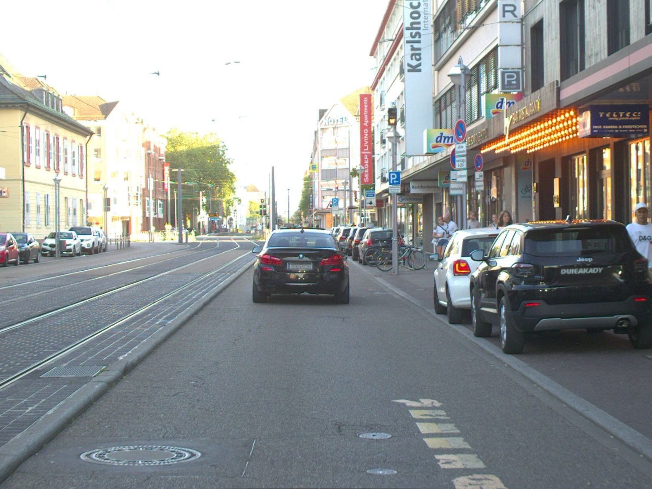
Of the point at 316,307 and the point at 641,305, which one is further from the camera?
the point at 316,307

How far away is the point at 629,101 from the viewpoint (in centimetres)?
2358

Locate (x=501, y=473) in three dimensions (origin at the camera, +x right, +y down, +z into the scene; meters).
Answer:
(1.10, 1.43, 8.78)

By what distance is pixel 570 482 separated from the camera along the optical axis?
27.9 ft

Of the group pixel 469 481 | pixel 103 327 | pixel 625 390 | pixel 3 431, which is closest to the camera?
pixel 469 481

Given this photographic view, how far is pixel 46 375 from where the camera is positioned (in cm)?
1361

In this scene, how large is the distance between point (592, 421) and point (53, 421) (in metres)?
4.25

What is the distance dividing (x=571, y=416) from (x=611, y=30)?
18.3 m

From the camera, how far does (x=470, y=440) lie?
10113mm

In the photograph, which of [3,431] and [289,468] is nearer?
[289,468]

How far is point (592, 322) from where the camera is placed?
1578 cm

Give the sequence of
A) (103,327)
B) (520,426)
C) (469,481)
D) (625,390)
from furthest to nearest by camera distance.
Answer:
(103,327)
(625,390)
(520,426)
(469,481)

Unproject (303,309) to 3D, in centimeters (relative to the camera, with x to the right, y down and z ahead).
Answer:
(-40, 117, 2528)

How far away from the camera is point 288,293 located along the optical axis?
87.8 feet

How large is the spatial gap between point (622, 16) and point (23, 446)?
825 inches

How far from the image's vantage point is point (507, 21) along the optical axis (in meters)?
45.6

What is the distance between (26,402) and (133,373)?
2.21 m

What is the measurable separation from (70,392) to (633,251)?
7025mm

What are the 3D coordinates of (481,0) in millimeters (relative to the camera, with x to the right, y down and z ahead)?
(5713, -8896, 51332)

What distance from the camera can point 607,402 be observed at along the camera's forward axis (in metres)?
12.0

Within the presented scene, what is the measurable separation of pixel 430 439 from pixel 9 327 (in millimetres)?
11412

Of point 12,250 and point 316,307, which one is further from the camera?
point 12,250

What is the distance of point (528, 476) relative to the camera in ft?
28.3
